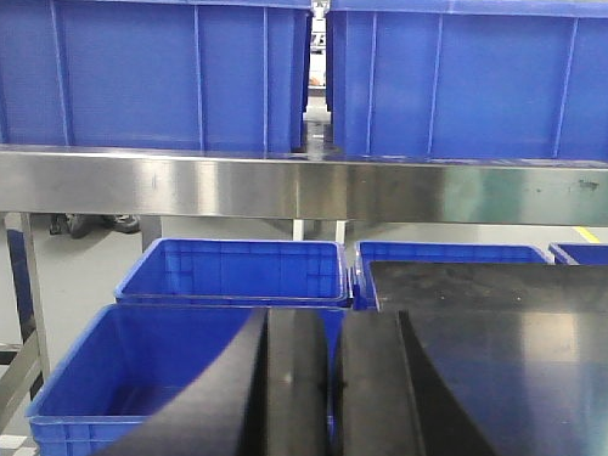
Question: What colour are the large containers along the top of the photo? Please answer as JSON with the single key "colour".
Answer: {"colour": "blue"}

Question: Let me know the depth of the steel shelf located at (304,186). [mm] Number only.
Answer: 593

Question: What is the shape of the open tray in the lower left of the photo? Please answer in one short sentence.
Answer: The tray is roughly rectangular.

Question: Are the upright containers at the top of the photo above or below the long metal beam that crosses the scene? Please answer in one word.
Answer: Above

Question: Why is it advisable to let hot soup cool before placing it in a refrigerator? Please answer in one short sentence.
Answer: Hot soup can warm the refrigerator and the other food stored inside it.

